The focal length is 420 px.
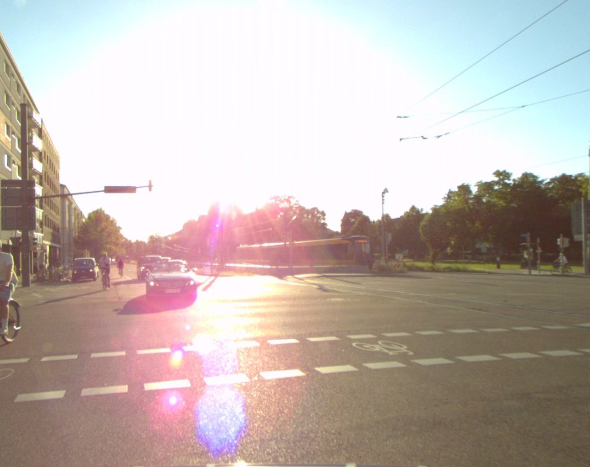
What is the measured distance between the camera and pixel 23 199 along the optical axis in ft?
76.1

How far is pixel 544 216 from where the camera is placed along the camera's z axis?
8007 cm

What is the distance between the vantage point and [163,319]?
991 centimetres

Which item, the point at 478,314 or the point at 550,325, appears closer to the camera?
the point at 550,325

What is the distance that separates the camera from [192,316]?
10.3 meters

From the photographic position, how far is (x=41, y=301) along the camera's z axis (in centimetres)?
1427

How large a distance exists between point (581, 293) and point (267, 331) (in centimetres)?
1434

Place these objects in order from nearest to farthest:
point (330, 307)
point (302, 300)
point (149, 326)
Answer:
point (149, 326) < point (330, 307) < point (302, 300)

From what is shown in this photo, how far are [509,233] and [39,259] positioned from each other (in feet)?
257

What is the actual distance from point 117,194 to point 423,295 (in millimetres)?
19228

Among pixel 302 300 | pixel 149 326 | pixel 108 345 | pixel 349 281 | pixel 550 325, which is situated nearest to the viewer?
pixel 108 345

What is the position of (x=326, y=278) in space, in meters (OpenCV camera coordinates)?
(1.53, 2.86, 26.60)

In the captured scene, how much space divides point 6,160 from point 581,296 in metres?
39.4

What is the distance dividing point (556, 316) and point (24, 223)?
85.6ft

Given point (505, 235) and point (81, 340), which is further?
point (505, 235)

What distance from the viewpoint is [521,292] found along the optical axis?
1752 cm

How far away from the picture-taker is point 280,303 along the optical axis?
526 inches

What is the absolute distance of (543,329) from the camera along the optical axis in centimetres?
973

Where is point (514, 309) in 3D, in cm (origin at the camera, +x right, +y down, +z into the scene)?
(577, 214, 1285)

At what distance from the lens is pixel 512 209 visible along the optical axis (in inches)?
3453

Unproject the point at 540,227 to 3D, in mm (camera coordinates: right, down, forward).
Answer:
(39282, -607, 79828)

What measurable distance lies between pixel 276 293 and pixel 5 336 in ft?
38.5

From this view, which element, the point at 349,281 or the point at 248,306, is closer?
the point at 248,306
